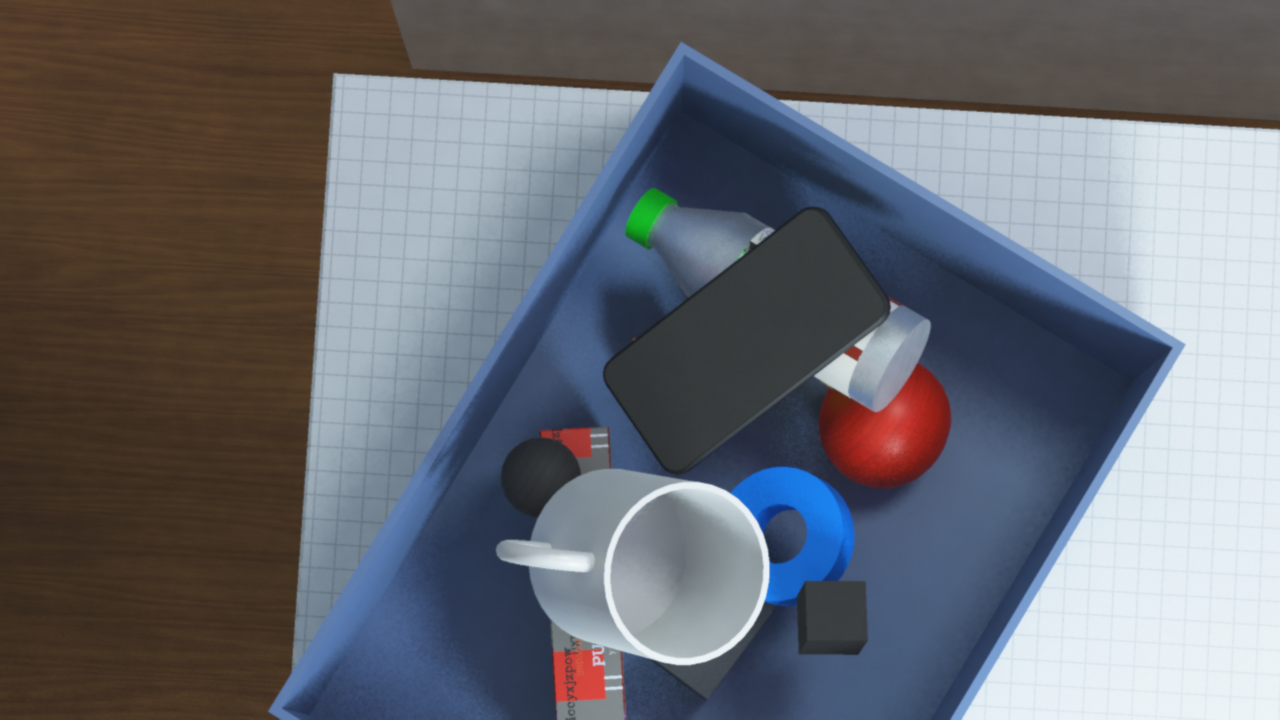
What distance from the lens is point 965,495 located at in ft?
7.11

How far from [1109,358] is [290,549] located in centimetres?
94.3

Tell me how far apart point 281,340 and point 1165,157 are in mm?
940

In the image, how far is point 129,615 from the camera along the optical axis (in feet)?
9.57

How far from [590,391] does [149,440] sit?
0.83 meters

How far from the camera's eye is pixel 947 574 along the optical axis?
2.16 meters

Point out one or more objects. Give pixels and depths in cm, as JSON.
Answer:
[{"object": "block", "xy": [832, 617], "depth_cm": 203.7}, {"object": "mug", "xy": [657, 566], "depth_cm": 205.2}]

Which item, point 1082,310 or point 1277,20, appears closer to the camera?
point 1082,310

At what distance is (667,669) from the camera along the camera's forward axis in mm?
2106

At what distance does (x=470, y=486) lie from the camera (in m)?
2.17

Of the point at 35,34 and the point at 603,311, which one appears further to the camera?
the point at 35,34

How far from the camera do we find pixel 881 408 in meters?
2.06

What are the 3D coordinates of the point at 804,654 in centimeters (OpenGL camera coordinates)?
(8.6, -15.4, -206.2)

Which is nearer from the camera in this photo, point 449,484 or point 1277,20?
point 449,484

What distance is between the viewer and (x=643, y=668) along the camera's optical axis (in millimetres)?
2156

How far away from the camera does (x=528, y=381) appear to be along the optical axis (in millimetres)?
2174

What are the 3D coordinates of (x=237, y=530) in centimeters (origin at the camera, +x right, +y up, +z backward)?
(-29.8, -12.6, -292.5)

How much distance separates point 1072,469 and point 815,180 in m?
0.21
